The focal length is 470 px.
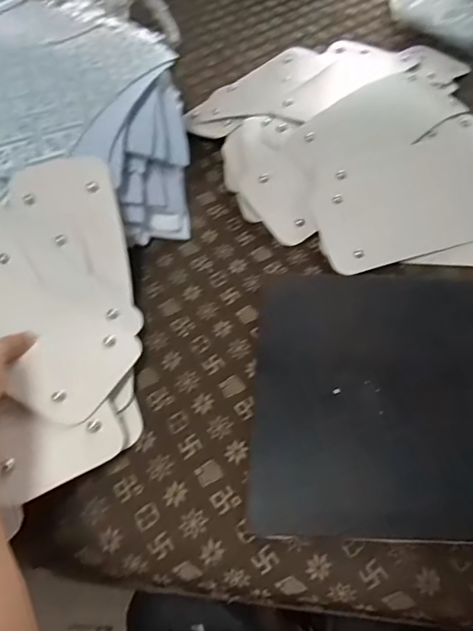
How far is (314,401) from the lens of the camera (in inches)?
18.90

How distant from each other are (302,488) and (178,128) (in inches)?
18.21

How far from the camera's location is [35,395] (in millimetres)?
466

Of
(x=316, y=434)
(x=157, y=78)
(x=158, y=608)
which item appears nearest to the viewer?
(x=316, y=434)

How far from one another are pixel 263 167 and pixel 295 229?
9.8 cm

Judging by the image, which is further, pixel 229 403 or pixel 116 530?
pixel 229 403

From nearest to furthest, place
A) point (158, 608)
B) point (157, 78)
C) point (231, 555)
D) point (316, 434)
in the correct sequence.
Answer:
point (231, 555) < point (316, 434) < point (158, 608) < point (157, 78)

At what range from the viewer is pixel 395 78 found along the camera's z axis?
719 mm

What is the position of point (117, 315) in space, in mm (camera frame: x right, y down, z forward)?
(-129, 0, 535)

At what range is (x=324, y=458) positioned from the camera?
458 mm

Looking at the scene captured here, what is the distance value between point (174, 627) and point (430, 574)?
0.978 ft

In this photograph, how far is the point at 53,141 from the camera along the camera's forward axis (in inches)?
22.56

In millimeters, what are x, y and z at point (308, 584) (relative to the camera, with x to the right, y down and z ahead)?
(63, 236, 404)

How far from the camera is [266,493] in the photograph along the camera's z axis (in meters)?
0.441

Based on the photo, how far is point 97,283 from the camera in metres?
0.554

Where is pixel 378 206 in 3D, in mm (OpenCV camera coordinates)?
(177, -135, 583)

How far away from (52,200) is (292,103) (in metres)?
0.363

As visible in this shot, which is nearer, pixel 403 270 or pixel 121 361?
pixel 121 361

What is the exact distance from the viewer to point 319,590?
40.4 cm

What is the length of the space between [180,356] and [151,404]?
2.43 inches

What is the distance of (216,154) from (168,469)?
1.484 ft

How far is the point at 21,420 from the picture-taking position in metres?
0.461

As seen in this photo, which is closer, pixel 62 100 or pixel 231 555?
pixel 231 555
